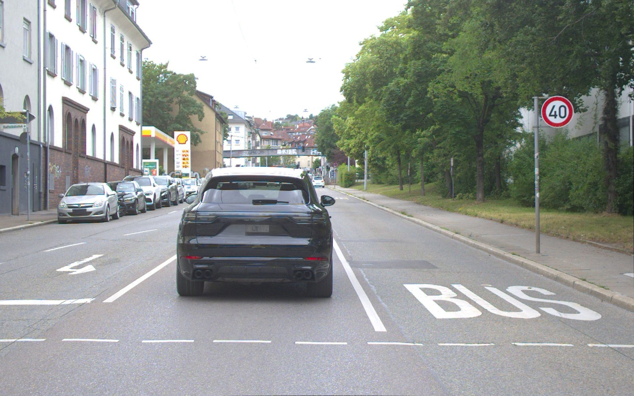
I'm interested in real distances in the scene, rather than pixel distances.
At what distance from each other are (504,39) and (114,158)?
38.8 metres

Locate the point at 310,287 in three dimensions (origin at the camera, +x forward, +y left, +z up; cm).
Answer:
(1353, 5, -111)

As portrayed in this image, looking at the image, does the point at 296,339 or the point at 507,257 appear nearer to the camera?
the point at 296,339

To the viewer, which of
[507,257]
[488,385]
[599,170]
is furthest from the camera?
[599,170]

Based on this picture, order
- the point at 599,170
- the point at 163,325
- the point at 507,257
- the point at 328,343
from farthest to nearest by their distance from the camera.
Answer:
the point at 599,170, the point at 507,257, the point at 163,325, the point at 328,343

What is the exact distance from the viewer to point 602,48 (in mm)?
27638

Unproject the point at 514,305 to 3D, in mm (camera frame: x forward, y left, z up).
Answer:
(14289, -2522, -1395)

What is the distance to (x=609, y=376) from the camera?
917 centimetres

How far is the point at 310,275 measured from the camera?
1339 cm

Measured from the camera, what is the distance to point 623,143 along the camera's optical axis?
3148 centimetres

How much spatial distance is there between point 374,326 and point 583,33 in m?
15.1

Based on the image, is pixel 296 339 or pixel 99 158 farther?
pixel 99 158

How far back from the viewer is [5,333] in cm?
1127

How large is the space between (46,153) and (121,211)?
7.99 metres

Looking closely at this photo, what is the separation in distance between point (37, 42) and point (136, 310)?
3499cm

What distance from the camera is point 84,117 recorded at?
54673 mm

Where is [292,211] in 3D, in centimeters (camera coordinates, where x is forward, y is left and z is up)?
(1334, 27, -21)

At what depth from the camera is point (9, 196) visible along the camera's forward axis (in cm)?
4100

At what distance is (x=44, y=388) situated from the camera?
8292 mm

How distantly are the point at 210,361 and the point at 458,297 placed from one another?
6191 mm

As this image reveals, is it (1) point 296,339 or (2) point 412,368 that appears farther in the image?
(1) point 296,339

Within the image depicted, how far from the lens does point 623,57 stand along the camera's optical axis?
76.6 feet

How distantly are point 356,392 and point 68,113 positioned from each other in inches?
1762
